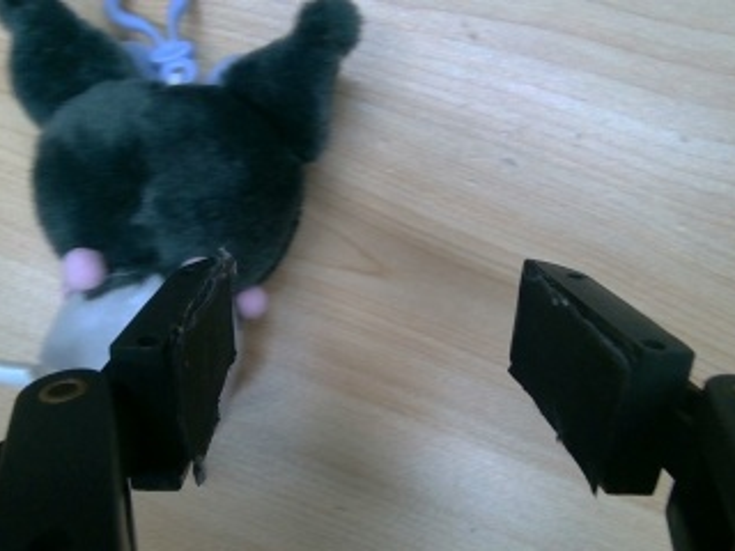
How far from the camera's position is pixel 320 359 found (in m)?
0.166

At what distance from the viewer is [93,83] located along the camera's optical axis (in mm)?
126

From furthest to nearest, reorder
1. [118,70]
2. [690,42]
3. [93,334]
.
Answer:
[690,42], [118,70], [93,334]

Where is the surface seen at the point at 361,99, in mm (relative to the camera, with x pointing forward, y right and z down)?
(162, -2, -57)

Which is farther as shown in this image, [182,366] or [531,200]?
[531,200]

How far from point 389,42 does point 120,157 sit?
0.093 m

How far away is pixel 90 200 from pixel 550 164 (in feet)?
0.443

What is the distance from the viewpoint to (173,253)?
120mm

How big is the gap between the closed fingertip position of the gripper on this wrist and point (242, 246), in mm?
39

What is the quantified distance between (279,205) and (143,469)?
78 millimetres

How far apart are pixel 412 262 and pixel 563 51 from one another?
8.2cm

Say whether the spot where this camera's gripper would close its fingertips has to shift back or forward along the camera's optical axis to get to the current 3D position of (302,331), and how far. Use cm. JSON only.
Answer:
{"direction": "forward", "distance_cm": 5.3}

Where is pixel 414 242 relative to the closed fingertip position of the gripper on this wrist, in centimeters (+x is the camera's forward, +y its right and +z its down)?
(5.2, 1.4, -1.7)

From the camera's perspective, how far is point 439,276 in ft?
0.543

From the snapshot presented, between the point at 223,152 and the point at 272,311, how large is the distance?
0.062 metres

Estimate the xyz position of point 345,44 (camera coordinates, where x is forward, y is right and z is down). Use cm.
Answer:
(13.2, -0.6, -6.1)

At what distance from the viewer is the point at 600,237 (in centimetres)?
16.6

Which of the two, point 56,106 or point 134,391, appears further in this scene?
point 56,106

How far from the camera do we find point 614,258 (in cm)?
16.6

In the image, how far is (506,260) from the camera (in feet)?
0.543

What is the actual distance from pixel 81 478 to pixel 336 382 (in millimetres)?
119

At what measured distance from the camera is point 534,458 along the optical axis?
17.0cm

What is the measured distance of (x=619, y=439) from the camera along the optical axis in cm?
7.3

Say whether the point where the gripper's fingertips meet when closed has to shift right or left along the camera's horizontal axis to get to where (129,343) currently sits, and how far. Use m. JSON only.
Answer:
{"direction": "left", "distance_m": 0.034}

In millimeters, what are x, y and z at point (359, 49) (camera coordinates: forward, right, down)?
(161, -3, -73)

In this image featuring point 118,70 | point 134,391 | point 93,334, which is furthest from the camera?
point 118,70

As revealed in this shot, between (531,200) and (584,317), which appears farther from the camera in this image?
(531,200)
